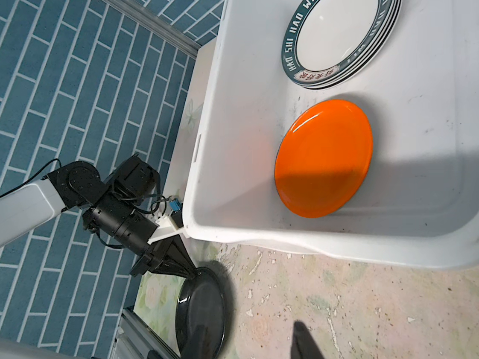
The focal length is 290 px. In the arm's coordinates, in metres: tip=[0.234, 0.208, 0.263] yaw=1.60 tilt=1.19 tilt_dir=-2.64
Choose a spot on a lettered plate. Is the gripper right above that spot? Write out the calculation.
Lettered plate: at (339, 20)
Where the gripper would land: (470, 339)
Offset right in the image ~ -0.026 m
Offset up in the image ~ 0.385 m
Image right, in the arm's axes = (cos(yaw), sin(yaw)) = (cos(1.60), sin(1.60)) = (-0.029, 1.000)
Image up, in the arm's axes = (-sin(yaw), cos(yaw)) = (-1.000, -0.029)
Move = offset right * image right + offset up * image up = -0.026 * (-0.029, 1.000) + 0.385 * (-1.000, -0.029) = (-0.384, -0.037) m
Target = tip + move = (0.234, 0.208) + (-0.384, -0.037) = (-0.150, 0.171) m
Distance to move = sqrt((-0.384)**2 + (-0.037)**2) = 0.386 m
Lined up (within 0.02 m)? 0.386 >= 0.02, so no
